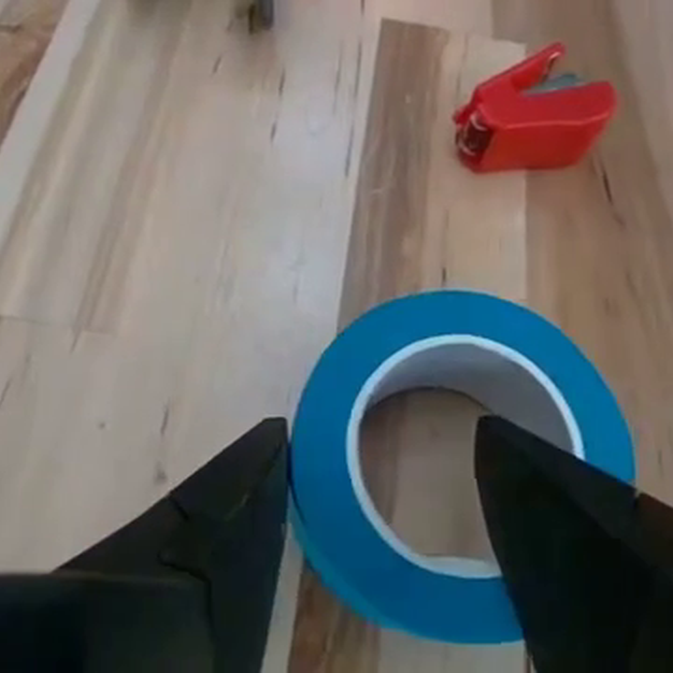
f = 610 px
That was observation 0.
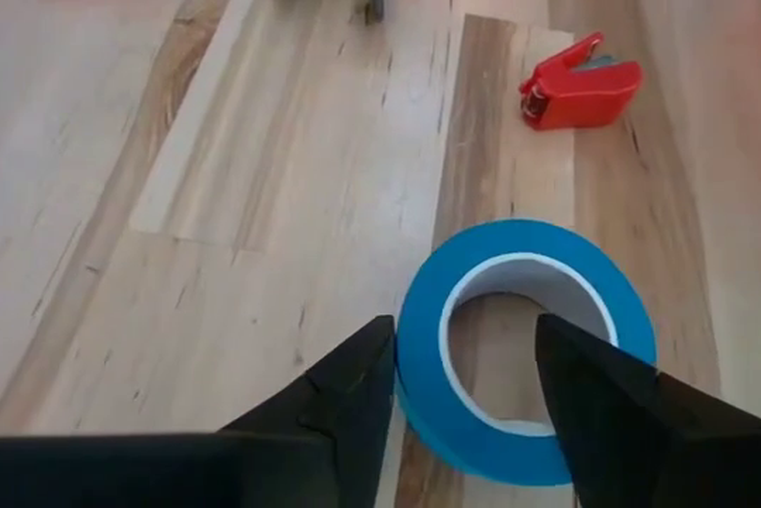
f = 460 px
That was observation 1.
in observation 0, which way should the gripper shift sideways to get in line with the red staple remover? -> right
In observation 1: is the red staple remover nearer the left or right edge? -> right
